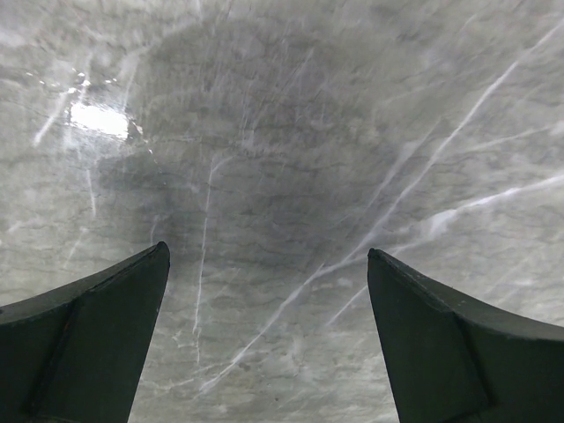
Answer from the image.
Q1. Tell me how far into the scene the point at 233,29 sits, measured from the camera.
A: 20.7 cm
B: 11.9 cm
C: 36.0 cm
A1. B: 11.9 cm

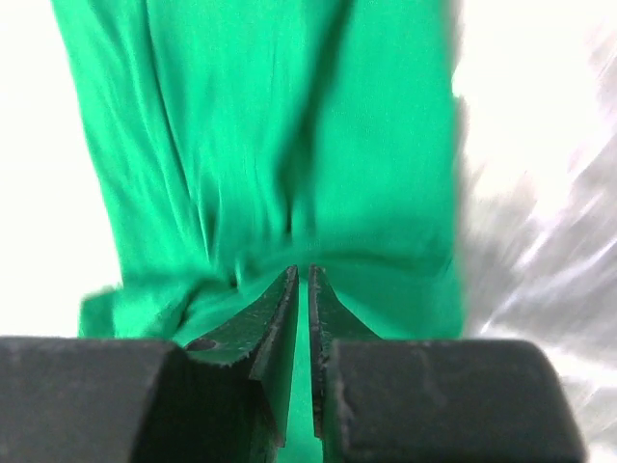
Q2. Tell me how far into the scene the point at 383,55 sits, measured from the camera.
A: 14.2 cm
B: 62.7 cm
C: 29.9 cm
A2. A: 14.2 cm

